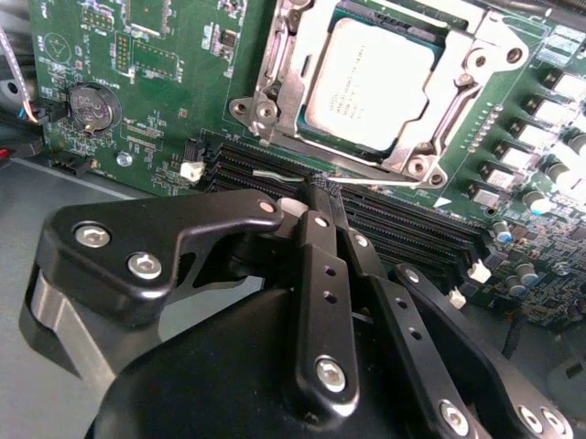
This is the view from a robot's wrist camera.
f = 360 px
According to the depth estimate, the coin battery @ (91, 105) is 16.5 cm from the camera.
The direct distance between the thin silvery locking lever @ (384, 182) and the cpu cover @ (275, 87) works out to 6.5 cm.
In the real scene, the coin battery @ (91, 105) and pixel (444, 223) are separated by 17.5 cm, point to point.
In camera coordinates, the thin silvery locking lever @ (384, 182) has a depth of 16.7 cm.
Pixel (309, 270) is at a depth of 9.0 cm.
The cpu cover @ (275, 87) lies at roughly 14.8 cm from the camera.
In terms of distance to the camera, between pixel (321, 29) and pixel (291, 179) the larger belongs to pixel (291, 179).
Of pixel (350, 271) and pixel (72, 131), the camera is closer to pixel (350, 271).
